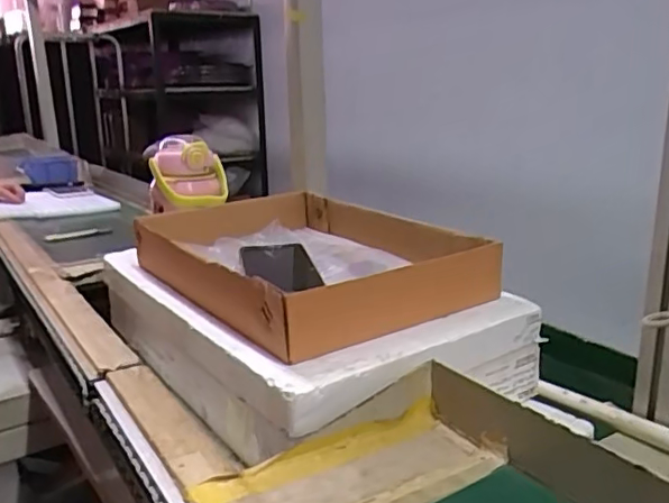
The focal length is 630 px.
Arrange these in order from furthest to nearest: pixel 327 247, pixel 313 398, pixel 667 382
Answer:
1. pixel 327 247
2. pixel 667 382
3. pixel 313 398

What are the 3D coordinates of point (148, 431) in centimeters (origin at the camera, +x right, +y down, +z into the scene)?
(-13.3, 12.9, 45.3)

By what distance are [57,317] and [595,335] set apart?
220.7 centimetres

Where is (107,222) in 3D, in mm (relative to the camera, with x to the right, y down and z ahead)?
(-488, -62, 1355)

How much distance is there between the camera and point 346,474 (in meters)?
0.41

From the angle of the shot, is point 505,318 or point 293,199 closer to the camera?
point 505,318

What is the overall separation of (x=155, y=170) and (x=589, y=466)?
0.74 m

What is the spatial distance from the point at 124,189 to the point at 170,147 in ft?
2.08

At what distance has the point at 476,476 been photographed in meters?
0.41

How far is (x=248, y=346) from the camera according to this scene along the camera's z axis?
0.51 m

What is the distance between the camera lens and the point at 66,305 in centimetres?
75.6

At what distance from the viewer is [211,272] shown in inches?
22.81

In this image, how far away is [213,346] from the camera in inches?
20.90

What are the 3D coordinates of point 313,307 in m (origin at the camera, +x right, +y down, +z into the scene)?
(-0.016, 0.042, 0.476)

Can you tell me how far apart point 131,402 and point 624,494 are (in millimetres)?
353

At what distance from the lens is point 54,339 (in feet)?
2.22

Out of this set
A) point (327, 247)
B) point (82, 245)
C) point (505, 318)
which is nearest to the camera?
point (505, 318)

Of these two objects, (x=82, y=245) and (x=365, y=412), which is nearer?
(x=365, y=412)

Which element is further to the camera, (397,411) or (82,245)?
(82,245)

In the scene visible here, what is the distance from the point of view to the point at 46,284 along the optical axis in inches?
32.91

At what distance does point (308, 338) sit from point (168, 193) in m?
0.53

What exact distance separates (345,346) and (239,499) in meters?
0.16

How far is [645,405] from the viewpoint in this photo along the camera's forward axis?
0.65 metres
